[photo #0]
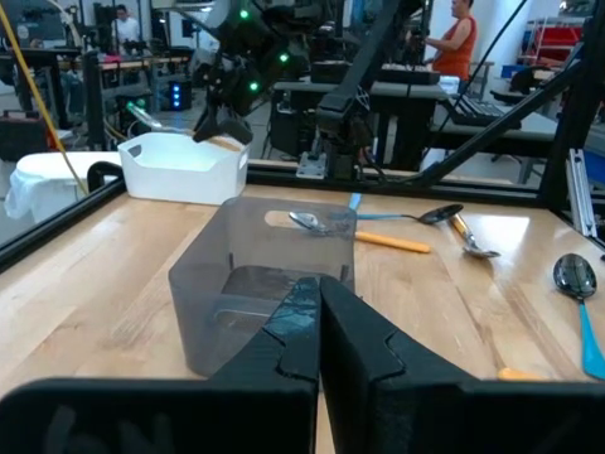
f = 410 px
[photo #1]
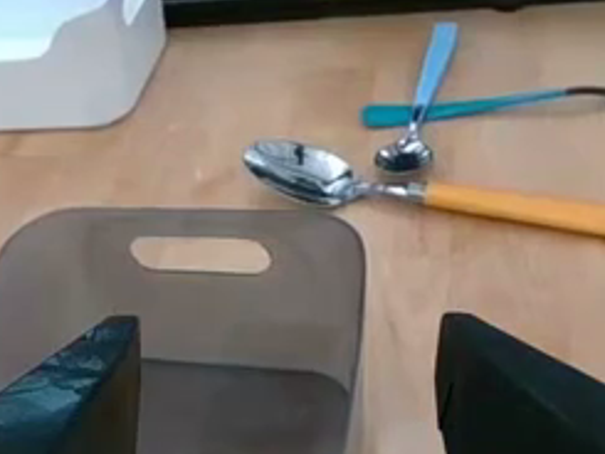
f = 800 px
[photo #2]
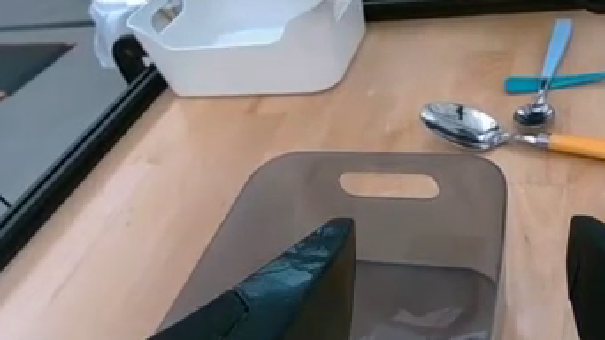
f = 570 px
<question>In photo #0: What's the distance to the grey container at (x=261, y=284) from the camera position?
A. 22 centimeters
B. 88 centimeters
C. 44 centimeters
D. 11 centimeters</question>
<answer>C</answer>
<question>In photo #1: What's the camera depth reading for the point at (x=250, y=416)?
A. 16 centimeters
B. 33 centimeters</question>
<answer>B</answer>
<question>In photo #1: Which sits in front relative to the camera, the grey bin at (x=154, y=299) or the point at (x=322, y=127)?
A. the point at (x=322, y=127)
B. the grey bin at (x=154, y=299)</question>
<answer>B</answer>
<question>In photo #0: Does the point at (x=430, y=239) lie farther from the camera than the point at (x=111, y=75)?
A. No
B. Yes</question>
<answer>A</answer>
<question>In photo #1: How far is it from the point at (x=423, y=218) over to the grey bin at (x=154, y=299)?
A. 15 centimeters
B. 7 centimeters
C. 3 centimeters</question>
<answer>A</answer>
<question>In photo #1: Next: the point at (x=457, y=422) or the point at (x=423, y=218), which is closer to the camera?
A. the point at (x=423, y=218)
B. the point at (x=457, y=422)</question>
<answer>B</answer>
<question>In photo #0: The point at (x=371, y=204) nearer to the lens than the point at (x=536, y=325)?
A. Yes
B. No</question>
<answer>B</answer>
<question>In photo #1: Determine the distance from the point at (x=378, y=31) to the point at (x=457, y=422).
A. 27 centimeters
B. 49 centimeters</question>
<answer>B</answer>
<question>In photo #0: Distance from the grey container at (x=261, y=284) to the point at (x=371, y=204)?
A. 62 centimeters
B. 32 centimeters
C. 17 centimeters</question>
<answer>B</answer>
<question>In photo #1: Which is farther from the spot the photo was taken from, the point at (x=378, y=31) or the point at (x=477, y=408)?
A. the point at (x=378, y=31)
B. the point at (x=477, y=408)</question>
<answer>A</answer>
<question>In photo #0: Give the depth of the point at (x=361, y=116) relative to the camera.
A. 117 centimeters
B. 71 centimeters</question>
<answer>B</answer>
